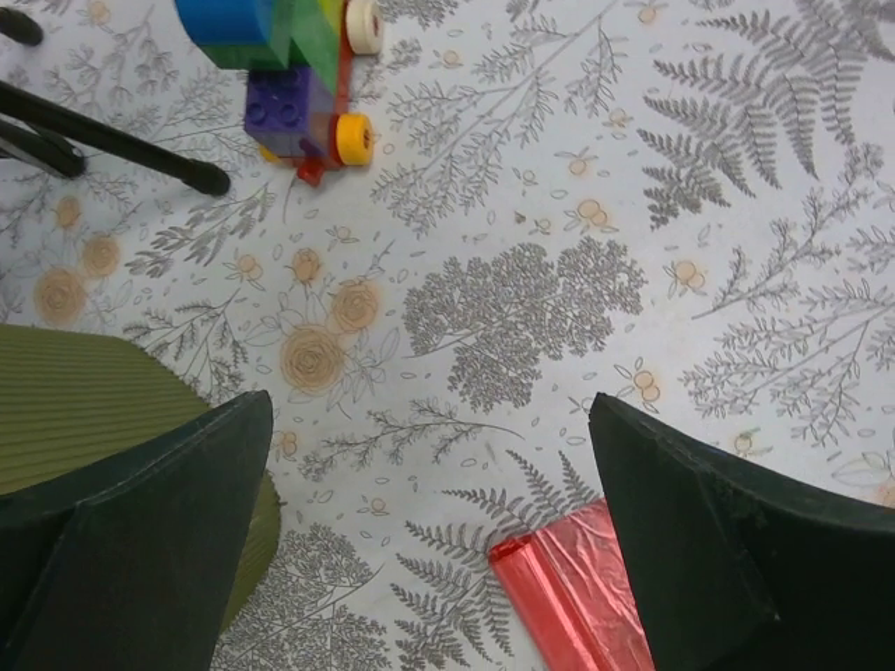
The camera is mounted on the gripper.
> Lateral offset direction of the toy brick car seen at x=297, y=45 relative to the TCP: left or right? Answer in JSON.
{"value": "left"}
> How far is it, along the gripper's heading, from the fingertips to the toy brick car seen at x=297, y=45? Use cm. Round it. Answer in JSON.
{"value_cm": 18}
